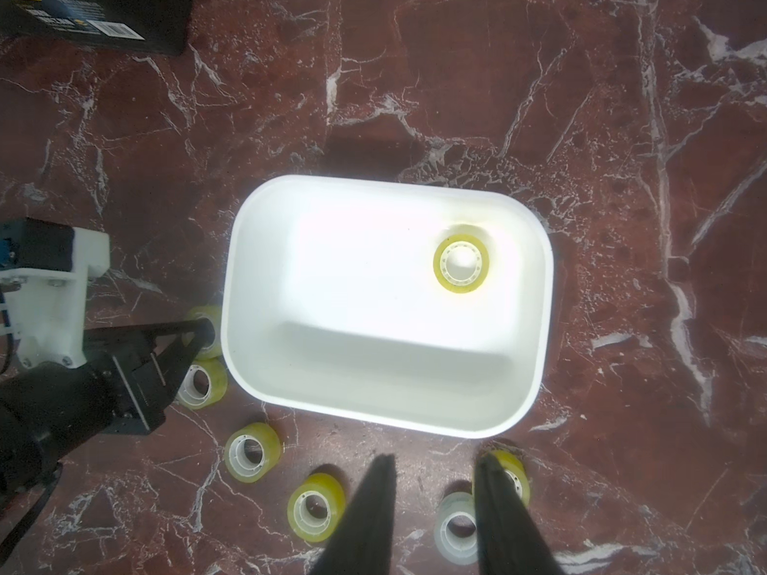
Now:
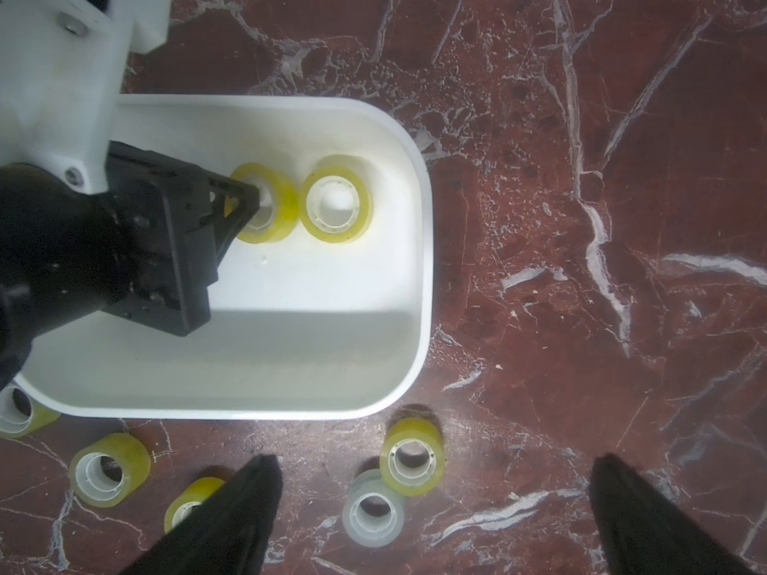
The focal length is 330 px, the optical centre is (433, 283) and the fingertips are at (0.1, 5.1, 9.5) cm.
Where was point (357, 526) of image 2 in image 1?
[446, 542]
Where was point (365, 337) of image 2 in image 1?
[471, 374]
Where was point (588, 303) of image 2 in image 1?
[670, 371]
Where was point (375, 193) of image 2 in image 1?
[494, 257]
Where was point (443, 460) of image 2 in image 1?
[526, 495]
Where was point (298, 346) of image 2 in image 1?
[415, 373]
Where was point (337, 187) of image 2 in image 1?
[463, 249]
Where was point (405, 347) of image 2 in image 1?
[509, 388]
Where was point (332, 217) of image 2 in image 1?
[456, 272]
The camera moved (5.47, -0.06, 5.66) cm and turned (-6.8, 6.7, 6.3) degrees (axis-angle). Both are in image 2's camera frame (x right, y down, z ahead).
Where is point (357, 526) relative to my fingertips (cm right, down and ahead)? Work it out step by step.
In image 1: (446, 542)
Lens distortion: small
With the camera's turn undone = (446, 542) rotated by (6.8, -6.7, -6.3) degrees = (432, 483)
Disparity in x = 432 − 357 = 75 px
Pixels from centre = 432 − 433 = -1 px
Depth = (focal length × move right − pixels from centre × move ahead) / disparity = (330 × 5.47 − (-1) × 5.66) / 75 = (1805.1 − (-5.66)) / 75 = 1810.76 / 75 = 24.1 cm
Right of the camera ≈ -5.6 cm
Down from the camera ≈ 16.6 cm
From the fingertips = (right, down, depth) − fingertips = (-5.6, 16.6, 24.1) − (0.1, 5.1, 9.5) = (-5.7, 11.5, 14.6) cm
If I closed now, would that point be between the fingertips? no
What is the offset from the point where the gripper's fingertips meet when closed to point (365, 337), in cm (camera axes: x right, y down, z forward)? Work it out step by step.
In image 1: (471, 374)
Lens distortion: small
With the camera's turn undone = (471, 374) rotated by (6.8, -6.7, -6.3) degrees = (439, 330)
Disparity in x = 439 − 365 = 74 px
Pixels from centre = 439 − 433 = 6 px
Depth = (focal length × move right − pixels from centre × move ahead) / disparity = (330 × 5.47 − 6 × 5.66) / 74 = (1805.1 − 33.96) / 74 = 1771.14 / 74 = 23.9 cm
Right of the camera ≈ -4.9 cm
Down from the camera ≈ 3.6 cm
From the fingertips = (right, down, depth) − fingertips = (-4.9, 3.6, 23.9) − (0.1, 5.1, 9.5) = (-5.0, -1.5, 14.4) cm
If I closed now, would that point be between the fingertips? no
